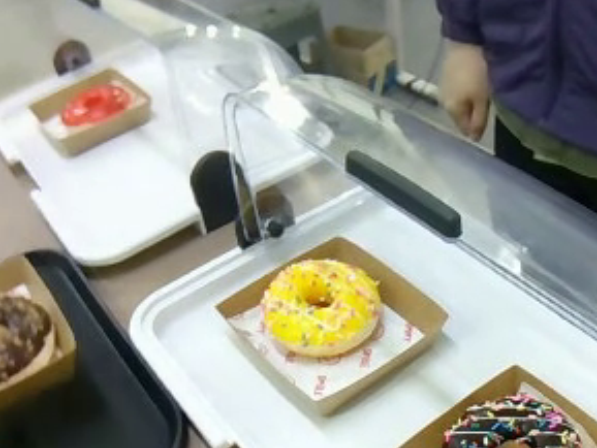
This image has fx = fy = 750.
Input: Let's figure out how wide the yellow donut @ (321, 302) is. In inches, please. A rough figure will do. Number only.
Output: 4
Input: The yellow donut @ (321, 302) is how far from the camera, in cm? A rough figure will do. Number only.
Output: 60
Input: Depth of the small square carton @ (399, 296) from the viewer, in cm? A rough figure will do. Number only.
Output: 61
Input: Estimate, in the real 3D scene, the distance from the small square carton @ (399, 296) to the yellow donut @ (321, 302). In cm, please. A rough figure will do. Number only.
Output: 6
